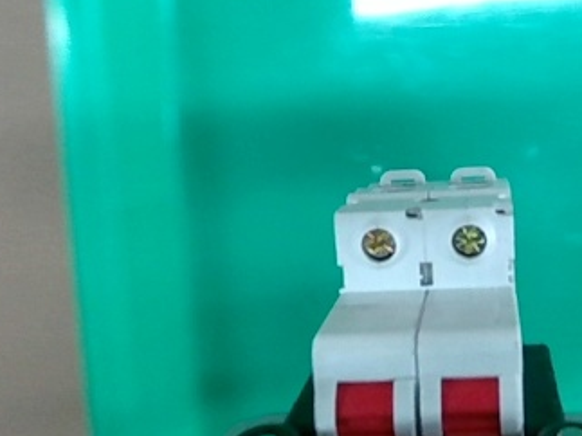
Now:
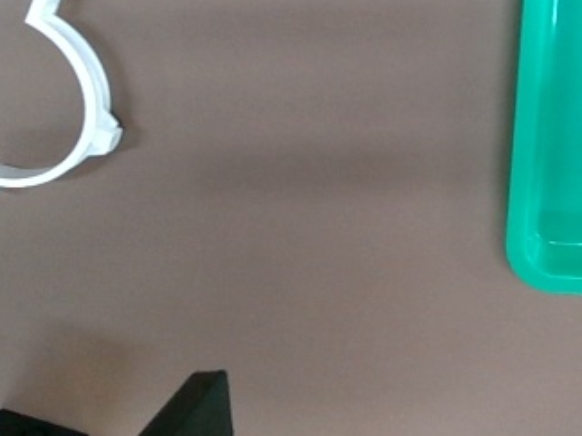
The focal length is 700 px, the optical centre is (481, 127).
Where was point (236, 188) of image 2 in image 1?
out of view
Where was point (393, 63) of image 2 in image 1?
out of view
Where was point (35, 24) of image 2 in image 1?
out of view
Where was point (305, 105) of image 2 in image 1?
out of view
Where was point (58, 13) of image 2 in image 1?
out of view
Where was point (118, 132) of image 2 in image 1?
out of view
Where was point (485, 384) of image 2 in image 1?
out of view
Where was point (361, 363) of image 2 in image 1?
out of view
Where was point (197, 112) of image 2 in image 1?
out of view
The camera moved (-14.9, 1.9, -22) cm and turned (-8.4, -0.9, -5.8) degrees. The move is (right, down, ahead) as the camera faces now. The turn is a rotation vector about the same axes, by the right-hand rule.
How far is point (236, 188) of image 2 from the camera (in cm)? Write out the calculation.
Match in image 1: out of view, so can't triangulate
Depth by eye: about 48.4 cm
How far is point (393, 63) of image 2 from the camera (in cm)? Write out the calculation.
Match in image 1: out of view, so can't triangulate
Depth by eye: about 46.3 cm
